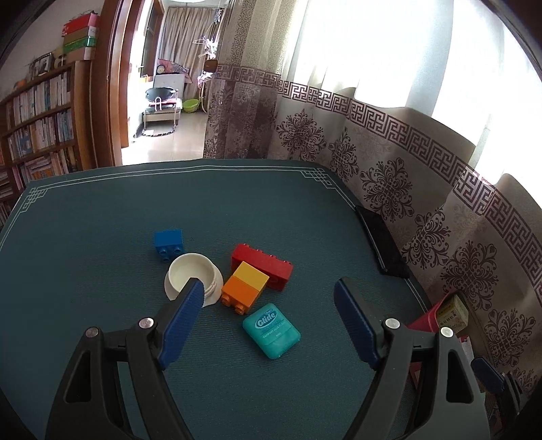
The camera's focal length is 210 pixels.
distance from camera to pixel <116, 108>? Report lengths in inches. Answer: Pixel <116, 108> is at a depth of 41.2 inches.
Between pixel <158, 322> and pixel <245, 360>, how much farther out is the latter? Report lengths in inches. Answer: Measured from the camera, pixel <245, 360> sits behind pixel <158, 322> by 3.8 inches.
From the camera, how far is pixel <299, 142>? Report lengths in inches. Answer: The picture puts pixel <299, 142> at a depth of 20.8 inches.
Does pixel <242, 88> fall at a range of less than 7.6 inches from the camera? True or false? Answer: False
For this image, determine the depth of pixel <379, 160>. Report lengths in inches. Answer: The distance from the camera to pixel <379, 160> is 14.3 inches.
